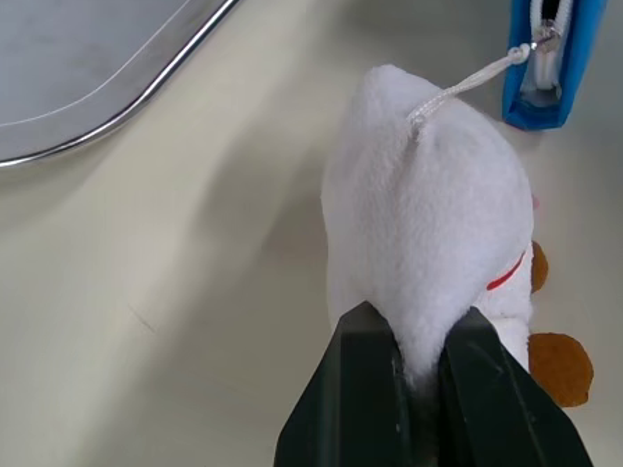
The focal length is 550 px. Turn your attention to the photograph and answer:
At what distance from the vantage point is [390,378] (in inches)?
2.59

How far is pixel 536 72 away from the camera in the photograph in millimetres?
151

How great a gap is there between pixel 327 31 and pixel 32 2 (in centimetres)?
9.9

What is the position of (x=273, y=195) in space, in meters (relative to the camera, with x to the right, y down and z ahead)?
(-0.010, -0.010, 0.153)

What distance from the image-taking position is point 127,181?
153 millimetres

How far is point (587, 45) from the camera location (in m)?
0.139

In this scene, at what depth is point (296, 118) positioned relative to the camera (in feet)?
0.550

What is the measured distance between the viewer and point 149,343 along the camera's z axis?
13.2 cm

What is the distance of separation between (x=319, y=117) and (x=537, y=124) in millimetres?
67

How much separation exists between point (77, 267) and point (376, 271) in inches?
3.59

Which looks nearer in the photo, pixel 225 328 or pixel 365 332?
pixel 365 332

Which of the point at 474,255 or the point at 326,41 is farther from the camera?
the point at 326,41

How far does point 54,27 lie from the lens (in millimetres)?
184

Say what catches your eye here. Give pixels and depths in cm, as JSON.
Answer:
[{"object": "white plush charm", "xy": [431, 221], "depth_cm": 7.7}]

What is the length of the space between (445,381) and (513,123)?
4.90 inches

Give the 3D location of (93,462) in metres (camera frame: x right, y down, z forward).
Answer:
(-0.047, 0.049, 0.119)

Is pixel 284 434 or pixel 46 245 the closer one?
pixel 284 434

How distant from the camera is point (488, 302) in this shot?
8.4 cm
